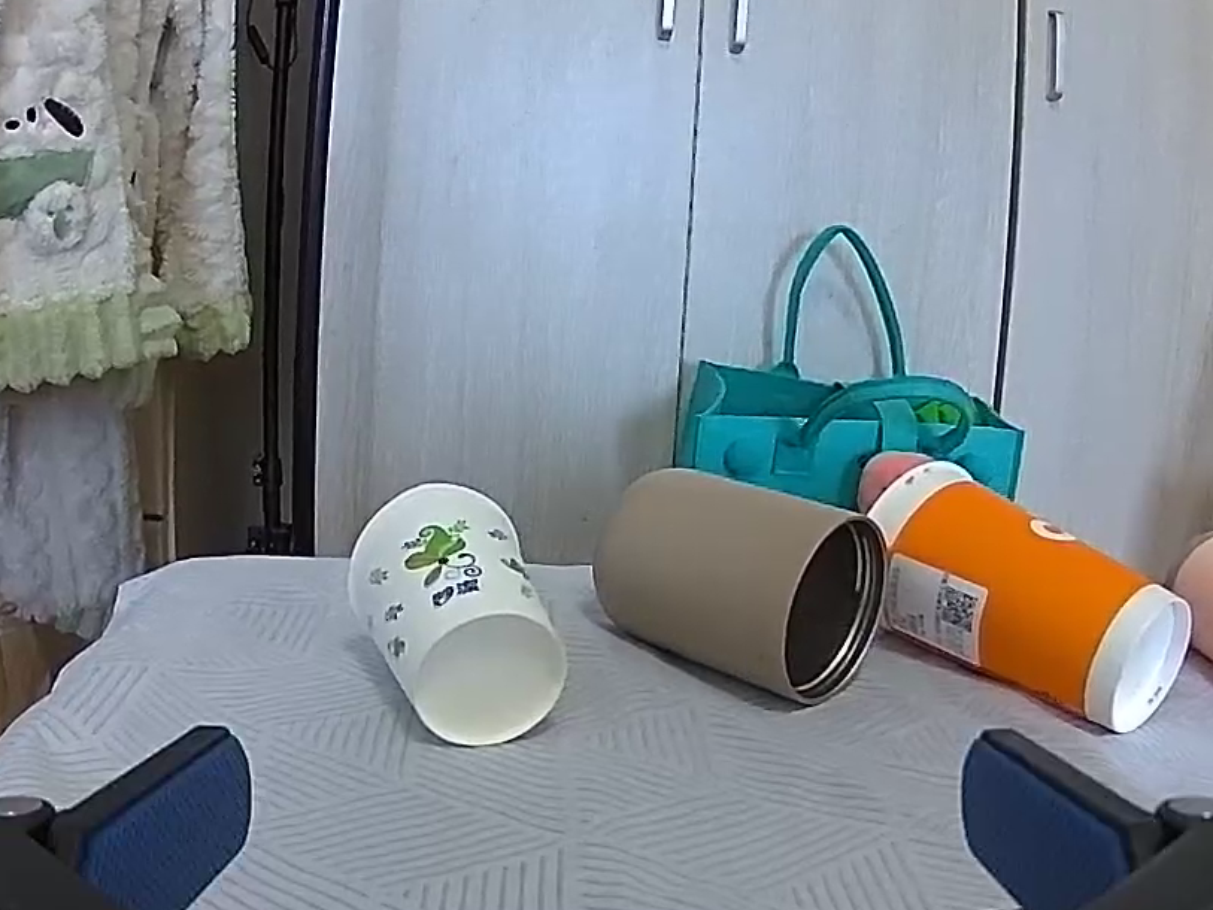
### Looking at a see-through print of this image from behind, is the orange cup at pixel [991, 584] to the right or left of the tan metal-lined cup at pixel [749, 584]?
left

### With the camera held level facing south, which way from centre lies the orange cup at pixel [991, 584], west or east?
west

